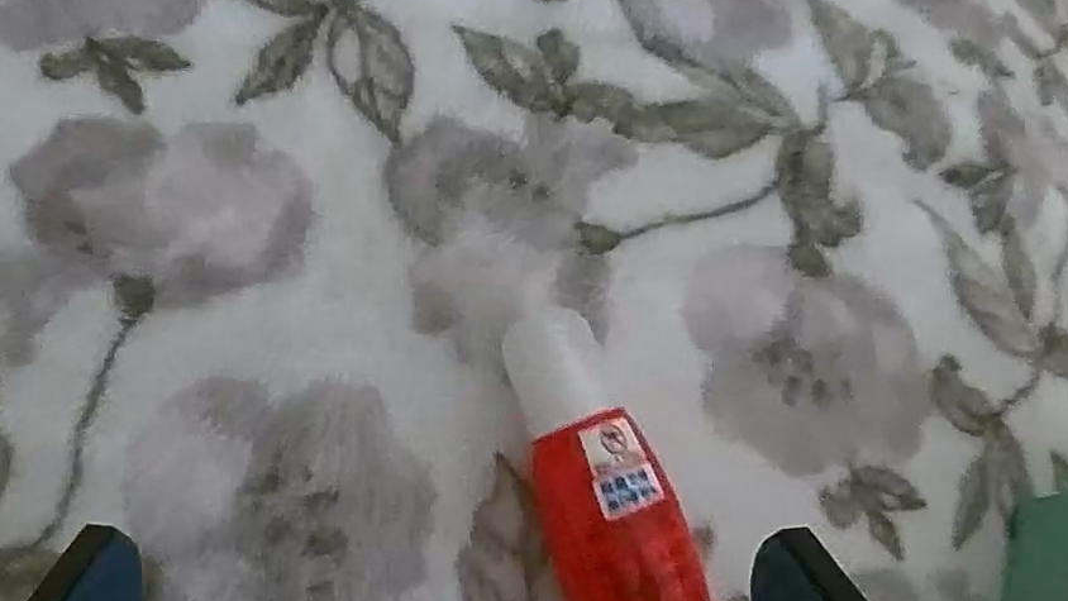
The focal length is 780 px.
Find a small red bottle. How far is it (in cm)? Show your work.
Pixel: (618, 545)
Edge pixels: (536, 515), (662, 465)
Apparent size = sqrt((662 - 536)**2 + (515 - 465)**2) = 136 px
True size ~ 2.6 cm
Distance from the camera = focal length * true size / apparent size = 780 * 2.6 / 136 = 14.9 cm
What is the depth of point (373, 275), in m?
0.164
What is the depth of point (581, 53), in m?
0.190
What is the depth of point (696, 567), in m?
0.139
